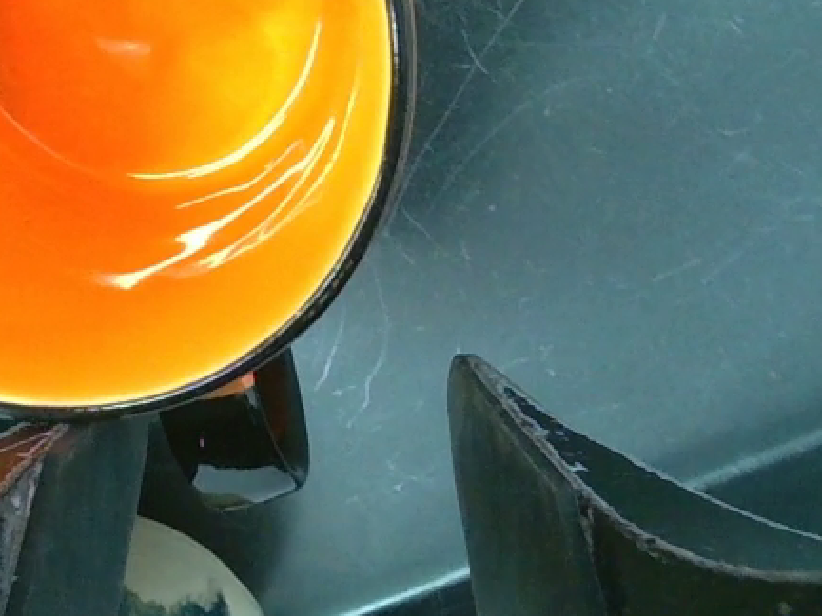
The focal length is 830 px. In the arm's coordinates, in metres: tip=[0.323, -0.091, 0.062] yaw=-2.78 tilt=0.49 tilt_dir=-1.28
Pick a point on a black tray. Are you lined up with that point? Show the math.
Black tray: pixel (748, 94)
Where the gripper would land: (292, 280)
Offset right in the image ≈ 0.099 m
Offset up in the image ≈ 0.045 m
Image right, in the arm's axes = (cos(yaw), sin(yaw)) = (cos(-2.78), sin(-2.78)) = (-0.935, -0.354)
Image up, in the arm's axes = (-sin(yaw), cos(yaw)) = (0.354, -0.935)
Move = offset right × image right + offset up × image up = 0.099 × (-0.935, -0.354) + 0.045 × (0.354, -0.935) = (-0.077, -0.077) m
Target = tip + move = (0.323, -0.091) + (-0.077, -0.077) = (0.246, -0.168) m
Distance to move = √((-0.077)² + (-0.077)²) = 0.109 m
Lined up (within 0.02 m)? 0.109 ≥ 0.02, so no
